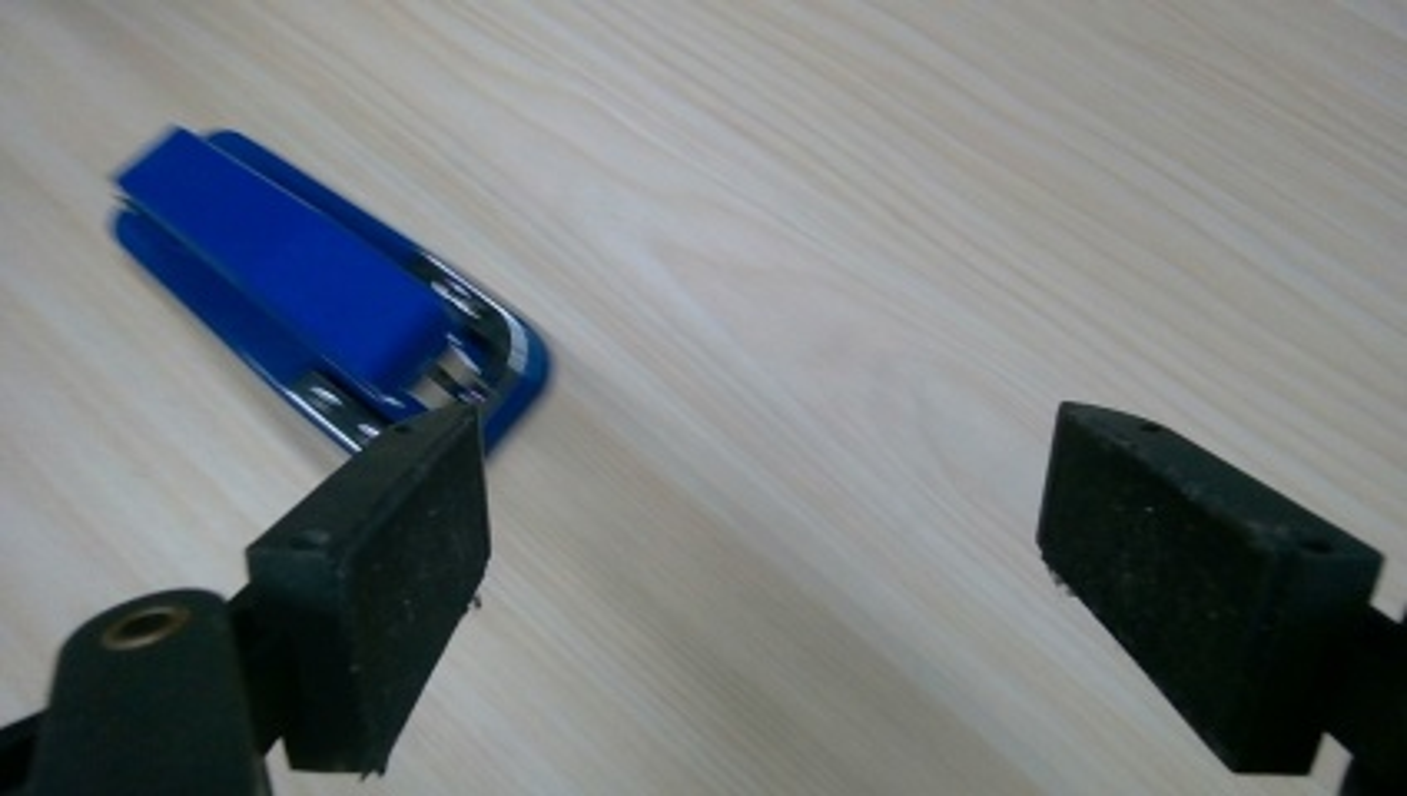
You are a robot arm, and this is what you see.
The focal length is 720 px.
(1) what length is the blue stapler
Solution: 4.9 inches
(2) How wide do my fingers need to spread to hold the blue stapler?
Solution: 2.2 inches
